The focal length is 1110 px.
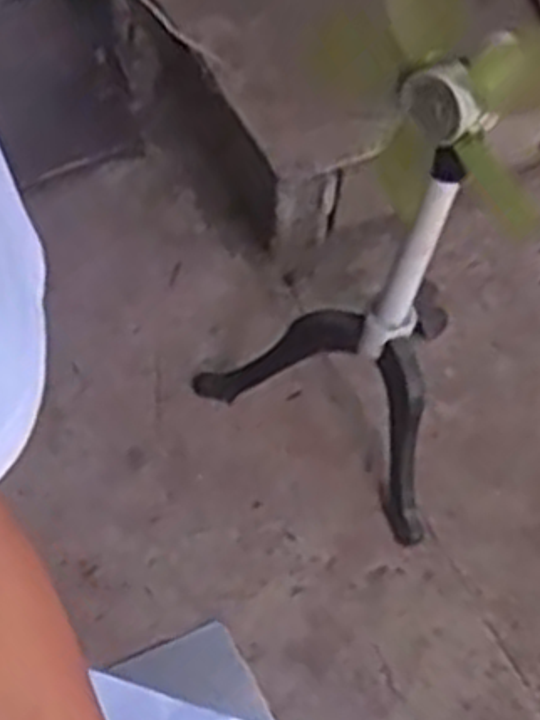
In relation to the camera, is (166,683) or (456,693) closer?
(166,683)

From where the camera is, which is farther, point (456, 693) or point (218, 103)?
point (218, 103)

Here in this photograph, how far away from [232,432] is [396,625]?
376 mm

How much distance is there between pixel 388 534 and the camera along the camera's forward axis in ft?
5.182

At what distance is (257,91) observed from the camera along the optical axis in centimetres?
180.8

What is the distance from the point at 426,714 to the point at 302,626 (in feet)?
0.661

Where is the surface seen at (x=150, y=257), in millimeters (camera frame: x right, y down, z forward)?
(-200, -164, 1880)

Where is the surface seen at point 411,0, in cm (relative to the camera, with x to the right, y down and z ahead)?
(13.1, -33.3, 114.7)

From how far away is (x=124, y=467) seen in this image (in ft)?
5.211

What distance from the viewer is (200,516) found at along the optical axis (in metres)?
1.530

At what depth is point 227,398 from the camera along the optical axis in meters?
1.663

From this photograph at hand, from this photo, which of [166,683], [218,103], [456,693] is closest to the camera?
[166,683]

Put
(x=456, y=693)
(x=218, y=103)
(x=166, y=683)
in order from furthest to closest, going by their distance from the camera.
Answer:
(x=218, y=103)
(x=456, y=693)
(x=166, y=683)

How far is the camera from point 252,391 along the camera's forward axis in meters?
1.689

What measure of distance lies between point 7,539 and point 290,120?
1.395 meters

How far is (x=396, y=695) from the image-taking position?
1444mm

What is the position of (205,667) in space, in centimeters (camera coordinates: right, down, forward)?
(-4.0, 19.3, 67.9)

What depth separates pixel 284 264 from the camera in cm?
177.9

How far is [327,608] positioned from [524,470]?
0.383 metres

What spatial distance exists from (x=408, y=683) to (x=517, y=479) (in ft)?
1.202

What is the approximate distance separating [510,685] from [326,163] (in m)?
0.789

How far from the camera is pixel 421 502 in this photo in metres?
1.598
